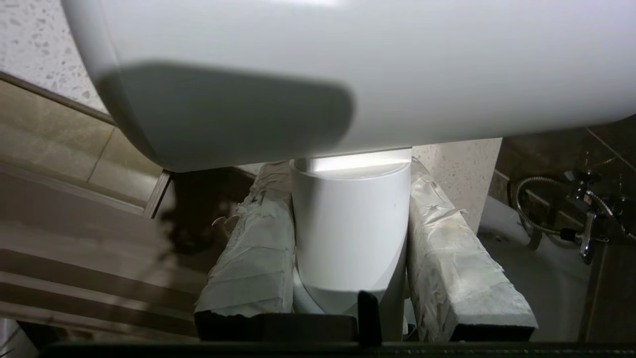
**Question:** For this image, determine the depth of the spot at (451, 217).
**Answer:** Estimated at 0.106 metres.

